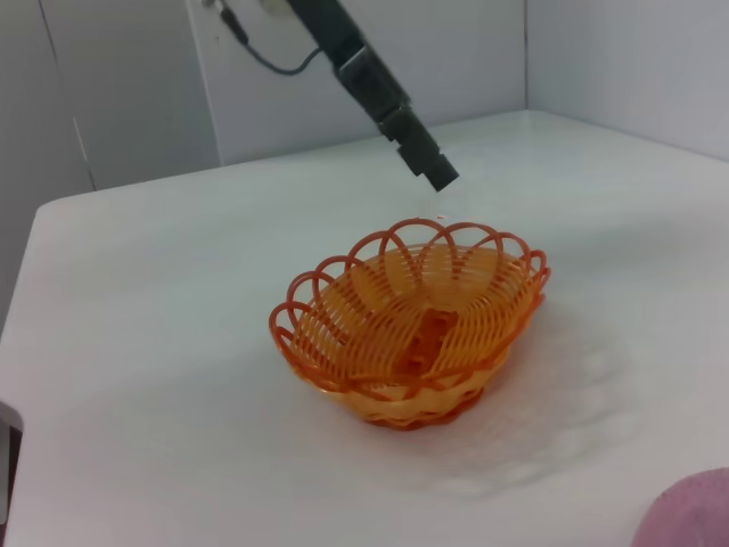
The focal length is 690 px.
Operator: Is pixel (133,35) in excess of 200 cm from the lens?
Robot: no
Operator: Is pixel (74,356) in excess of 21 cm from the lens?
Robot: yes
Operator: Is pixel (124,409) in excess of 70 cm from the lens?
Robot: no
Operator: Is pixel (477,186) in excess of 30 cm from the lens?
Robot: yes
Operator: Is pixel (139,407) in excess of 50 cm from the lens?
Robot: no
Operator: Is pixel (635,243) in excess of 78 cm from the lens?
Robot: no
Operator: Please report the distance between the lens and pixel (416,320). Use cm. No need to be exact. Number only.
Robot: 37
